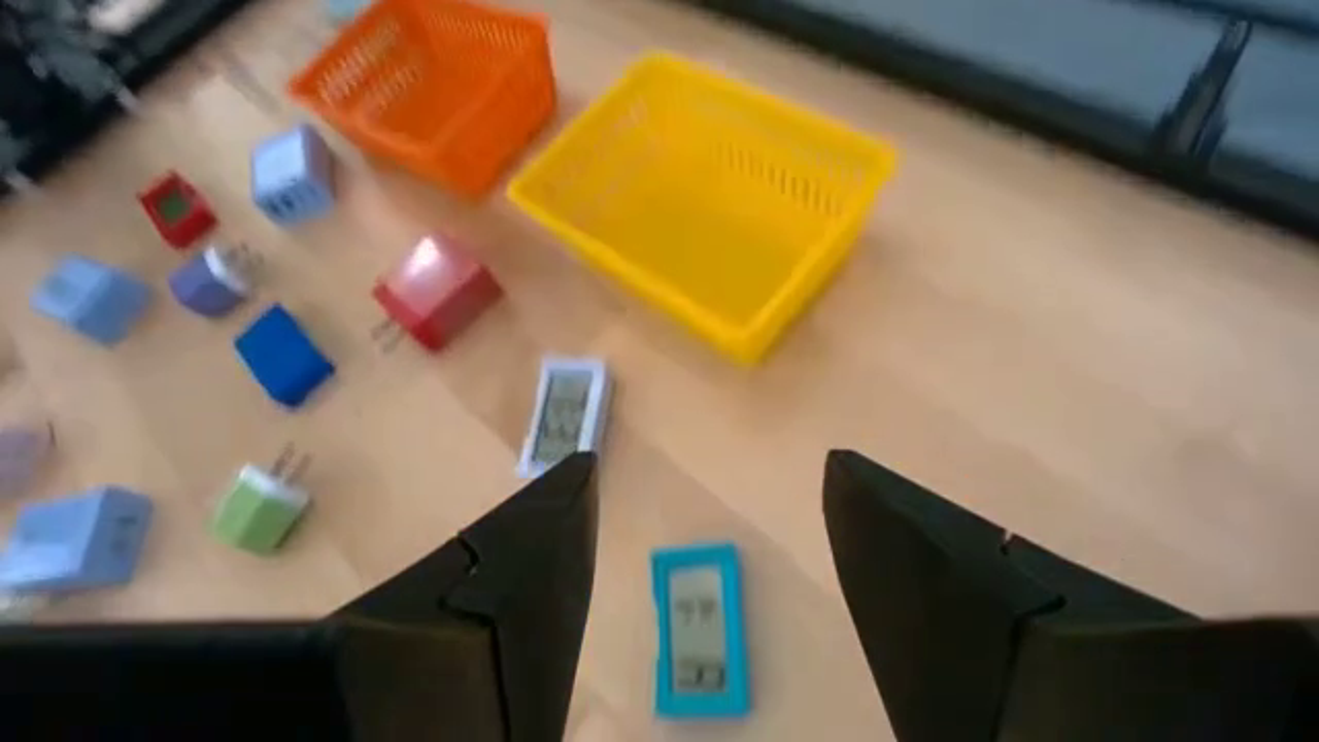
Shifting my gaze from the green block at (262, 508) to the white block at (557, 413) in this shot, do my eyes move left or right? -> right
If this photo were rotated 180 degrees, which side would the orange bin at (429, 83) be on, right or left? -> right
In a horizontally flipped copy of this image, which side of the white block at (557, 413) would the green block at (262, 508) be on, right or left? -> right
